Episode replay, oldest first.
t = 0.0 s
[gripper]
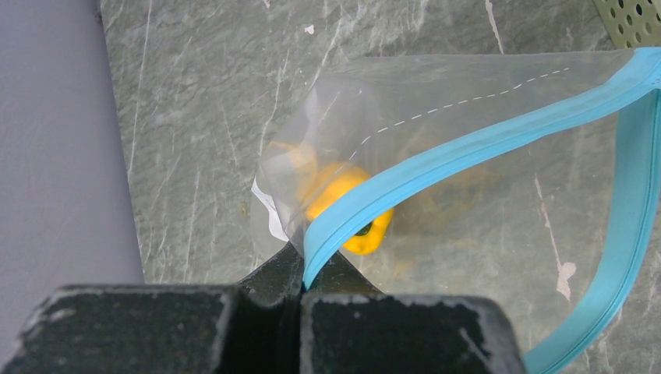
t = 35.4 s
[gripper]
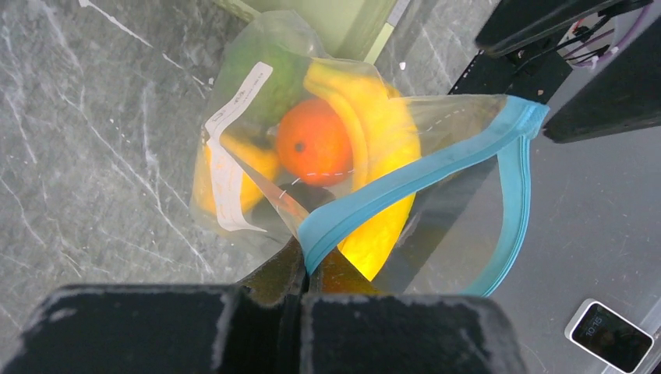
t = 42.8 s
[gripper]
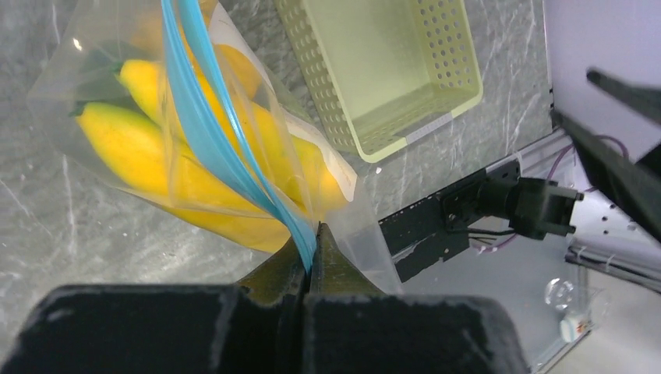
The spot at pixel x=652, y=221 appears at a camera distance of 0.18 m.
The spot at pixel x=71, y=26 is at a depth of 0.30 m.
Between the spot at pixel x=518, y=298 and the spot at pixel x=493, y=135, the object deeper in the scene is the spot at pixel x=518, y=298.
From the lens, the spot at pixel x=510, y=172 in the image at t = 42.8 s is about 0.62 m away.
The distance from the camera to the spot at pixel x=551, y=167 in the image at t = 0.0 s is 0.30 m.
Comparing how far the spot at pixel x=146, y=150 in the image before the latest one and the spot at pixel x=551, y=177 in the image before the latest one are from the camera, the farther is the spot at pixel x=551, y=177 in the image before the latest one.
